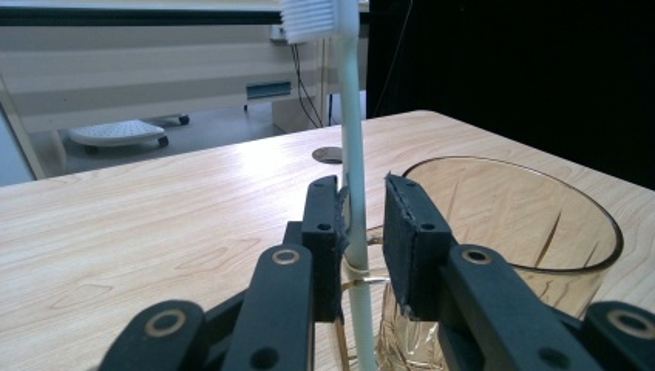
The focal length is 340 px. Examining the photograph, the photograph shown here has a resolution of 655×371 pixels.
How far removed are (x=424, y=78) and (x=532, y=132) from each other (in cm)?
54.0

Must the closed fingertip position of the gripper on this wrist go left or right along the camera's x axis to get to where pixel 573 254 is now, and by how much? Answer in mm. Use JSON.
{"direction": "right", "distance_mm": 87}

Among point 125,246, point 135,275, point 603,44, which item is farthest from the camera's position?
point 603,44

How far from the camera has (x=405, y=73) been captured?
1425 mm

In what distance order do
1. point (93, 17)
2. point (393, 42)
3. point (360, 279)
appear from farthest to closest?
point (393, 42) → point (93, 17) → point (360, 279)

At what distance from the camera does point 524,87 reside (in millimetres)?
1098

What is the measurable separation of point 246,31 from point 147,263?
126.1 centimetres

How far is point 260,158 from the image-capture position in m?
0.381

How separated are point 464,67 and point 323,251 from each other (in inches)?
55.39

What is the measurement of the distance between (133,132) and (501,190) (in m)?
1.815

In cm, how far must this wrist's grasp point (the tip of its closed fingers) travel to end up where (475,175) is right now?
7.8

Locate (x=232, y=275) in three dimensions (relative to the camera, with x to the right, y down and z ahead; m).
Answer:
(-0.062, 0.061, 0.222)

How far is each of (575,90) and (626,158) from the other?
0.232 metres

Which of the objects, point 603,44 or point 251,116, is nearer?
point 603,44

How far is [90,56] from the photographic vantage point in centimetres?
108.5

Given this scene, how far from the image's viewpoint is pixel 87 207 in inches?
11.14

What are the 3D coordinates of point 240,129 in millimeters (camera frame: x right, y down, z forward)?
(-505, -328, 1971)

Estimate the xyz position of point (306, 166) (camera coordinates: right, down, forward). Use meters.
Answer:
(-0.021, -0.020, 0.368)

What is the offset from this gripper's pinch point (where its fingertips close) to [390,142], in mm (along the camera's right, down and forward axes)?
(73, -61, 323)

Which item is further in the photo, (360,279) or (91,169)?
(91,169)

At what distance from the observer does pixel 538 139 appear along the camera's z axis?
1092 mm

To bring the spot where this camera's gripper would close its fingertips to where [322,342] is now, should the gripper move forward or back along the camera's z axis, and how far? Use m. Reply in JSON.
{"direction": "forward", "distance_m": 0.069}

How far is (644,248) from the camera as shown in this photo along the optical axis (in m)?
0.263

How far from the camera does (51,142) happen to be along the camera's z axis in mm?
1370

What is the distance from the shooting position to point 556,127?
3.391 feet

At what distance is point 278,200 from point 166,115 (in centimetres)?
117.6

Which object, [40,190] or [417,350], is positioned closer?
[417,350]
